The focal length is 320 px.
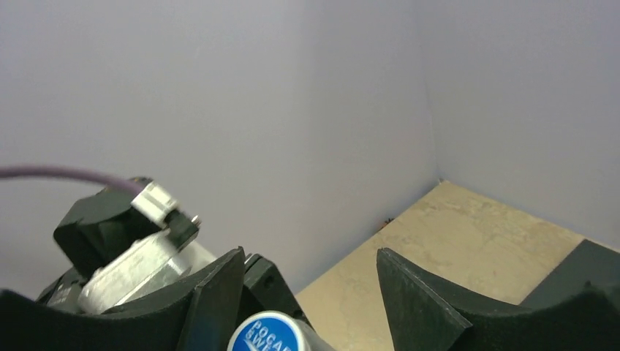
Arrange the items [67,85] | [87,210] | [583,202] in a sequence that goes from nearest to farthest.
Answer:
[87,210] → [67,85] → [583,202]

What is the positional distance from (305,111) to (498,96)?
402 mm

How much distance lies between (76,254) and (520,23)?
703mm

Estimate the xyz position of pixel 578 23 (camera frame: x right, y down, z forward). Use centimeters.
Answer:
(40.6, -24.0, 48.5)

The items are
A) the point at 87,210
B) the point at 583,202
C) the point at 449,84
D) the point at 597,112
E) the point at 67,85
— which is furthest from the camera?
the point at 449,84

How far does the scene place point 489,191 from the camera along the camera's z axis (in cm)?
80.5

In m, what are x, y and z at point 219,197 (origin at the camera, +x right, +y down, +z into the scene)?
(-0.191, 0.036, 0.633)

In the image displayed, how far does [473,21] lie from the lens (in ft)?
2.025

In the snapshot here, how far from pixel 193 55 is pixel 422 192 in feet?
2.280

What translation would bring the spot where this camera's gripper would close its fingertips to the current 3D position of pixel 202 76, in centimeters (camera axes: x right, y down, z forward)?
(-19.4, -21.4, 40.4)

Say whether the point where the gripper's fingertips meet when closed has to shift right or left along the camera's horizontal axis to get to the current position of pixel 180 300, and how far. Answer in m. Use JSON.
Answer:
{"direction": "left", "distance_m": 0.031}

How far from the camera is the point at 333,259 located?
832mm

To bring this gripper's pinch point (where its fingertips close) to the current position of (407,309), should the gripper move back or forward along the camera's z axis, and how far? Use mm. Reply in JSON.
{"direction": "back", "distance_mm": 46}

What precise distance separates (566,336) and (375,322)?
0.670m

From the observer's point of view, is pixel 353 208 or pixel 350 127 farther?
pixel 353 208

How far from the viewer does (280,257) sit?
0.750m

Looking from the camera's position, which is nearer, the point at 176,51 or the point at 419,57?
the point at 176,51

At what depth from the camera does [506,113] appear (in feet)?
2.166

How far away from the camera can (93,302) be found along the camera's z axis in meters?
0.132

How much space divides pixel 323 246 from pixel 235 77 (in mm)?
452

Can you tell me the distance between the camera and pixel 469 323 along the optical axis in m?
0.062

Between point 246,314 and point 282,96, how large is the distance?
0.496m

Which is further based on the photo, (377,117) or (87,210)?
(377,117)

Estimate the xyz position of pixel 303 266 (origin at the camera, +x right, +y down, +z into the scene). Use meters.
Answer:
(-0.029, 0.218, 0.791)

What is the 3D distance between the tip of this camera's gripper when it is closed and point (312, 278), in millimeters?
707

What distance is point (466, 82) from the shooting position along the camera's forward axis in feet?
2.299

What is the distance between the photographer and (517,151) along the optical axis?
68.2 cm
